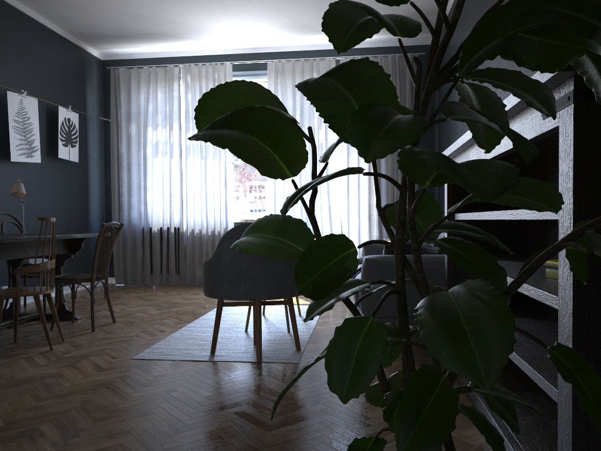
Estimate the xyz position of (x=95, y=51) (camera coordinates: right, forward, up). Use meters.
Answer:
(-2.61, 6.65, 2.32)

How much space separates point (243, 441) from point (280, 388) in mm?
614

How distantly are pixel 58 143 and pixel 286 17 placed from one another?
291cm

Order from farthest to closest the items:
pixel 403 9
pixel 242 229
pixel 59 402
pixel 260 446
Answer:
pixel 403 9, pixel 242 229, pixel 59 402, pixel 260 446

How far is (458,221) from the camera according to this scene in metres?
2.94

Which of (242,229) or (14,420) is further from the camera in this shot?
(242,229)

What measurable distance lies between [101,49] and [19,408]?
5459 mm

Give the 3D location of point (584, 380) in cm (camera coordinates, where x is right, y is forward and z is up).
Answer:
(42, 77, -22)

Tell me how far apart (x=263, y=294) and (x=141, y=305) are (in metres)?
2.51

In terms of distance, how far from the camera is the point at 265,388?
253cm

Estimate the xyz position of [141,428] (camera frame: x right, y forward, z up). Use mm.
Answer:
(-629, 2056, -768)

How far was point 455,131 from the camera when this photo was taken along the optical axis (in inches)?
199

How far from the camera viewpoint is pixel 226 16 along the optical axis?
5.55 meters

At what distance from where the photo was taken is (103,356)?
3.16 m

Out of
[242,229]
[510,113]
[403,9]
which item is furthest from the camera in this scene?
[403,9]

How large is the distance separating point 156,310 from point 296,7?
3.33 metres

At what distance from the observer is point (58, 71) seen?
5.89 metres

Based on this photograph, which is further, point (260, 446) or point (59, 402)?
point (59, 402)

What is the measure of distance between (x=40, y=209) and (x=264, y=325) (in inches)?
120

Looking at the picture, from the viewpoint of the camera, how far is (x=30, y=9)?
5326mm

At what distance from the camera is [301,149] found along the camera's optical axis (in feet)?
2.85

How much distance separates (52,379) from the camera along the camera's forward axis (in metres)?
2.70

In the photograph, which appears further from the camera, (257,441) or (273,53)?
(273,53)
